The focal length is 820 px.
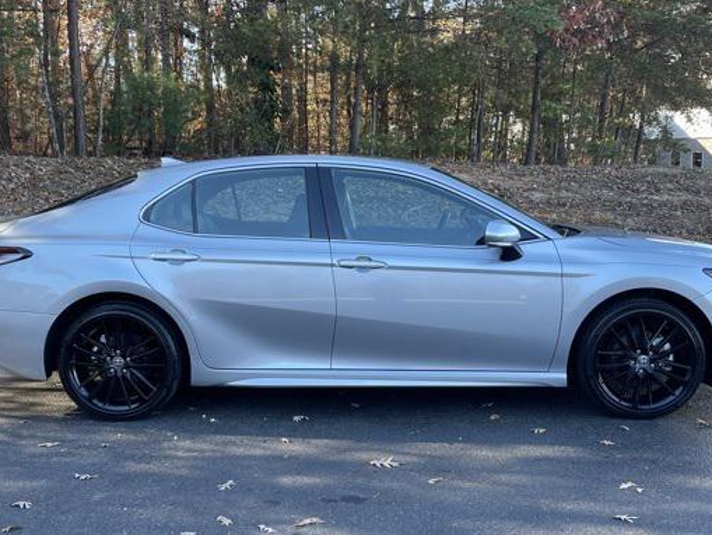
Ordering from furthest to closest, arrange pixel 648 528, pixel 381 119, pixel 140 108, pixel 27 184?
1. pixel 381 119
2. pixel 140 108
3. pixel 27 184
4. pixel 648 528

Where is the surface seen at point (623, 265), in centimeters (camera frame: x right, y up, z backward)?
(162, 1, -491)

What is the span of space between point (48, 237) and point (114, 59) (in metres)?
17.3

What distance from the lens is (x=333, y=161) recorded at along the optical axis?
203 inches

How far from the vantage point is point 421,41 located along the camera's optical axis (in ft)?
56.0

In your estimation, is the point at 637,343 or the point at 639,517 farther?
the point at 637,343

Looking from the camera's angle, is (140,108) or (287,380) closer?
(287,380)

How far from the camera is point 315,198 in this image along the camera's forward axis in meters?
5.04

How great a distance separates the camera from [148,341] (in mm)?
5027

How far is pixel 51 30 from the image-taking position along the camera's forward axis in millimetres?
19986

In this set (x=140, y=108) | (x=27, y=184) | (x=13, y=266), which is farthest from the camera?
(x=140, y=108)

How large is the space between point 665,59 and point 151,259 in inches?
791

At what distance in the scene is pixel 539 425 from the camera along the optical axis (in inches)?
198

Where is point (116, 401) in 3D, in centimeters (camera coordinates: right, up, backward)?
(-149, -83, -509)

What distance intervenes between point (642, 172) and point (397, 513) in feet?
52.1

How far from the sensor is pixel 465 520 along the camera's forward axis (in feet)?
12.2

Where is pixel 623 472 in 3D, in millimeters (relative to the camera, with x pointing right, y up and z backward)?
(1411, -1082, -4257)

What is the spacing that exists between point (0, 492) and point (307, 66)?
50.6 ft

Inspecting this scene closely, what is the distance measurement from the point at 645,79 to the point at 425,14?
9127mm

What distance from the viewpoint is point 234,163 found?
17.1 ft

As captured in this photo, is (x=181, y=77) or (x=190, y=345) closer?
(x=190, y=345)

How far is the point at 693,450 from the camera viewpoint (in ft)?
15.1

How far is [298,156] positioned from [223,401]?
172cm
